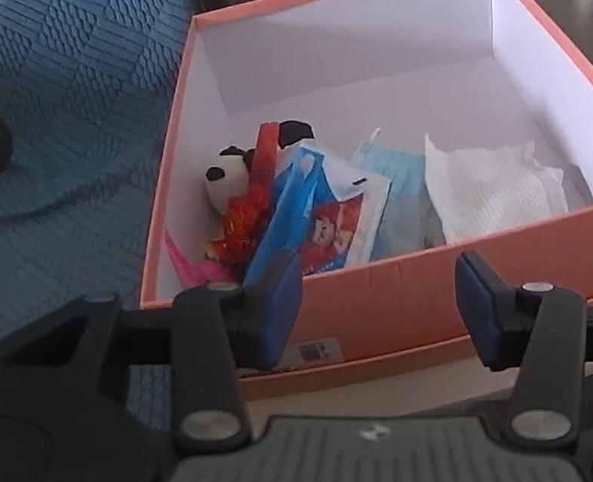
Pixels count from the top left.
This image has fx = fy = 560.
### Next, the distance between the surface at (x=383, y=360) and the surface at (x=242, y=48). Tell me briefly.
They're about 0.338m apart.

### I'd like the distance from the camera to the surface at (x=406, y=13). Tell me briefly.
It's about 0.506m away.

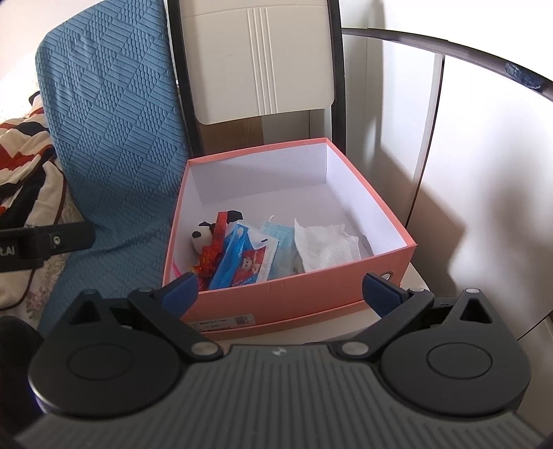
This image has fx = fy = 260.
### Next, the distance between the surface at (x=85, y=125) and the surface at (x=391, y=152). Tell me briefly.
They're about 0.700m apart.

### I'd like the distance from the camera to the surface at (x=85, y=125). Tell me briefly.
It's about 0.418m away.

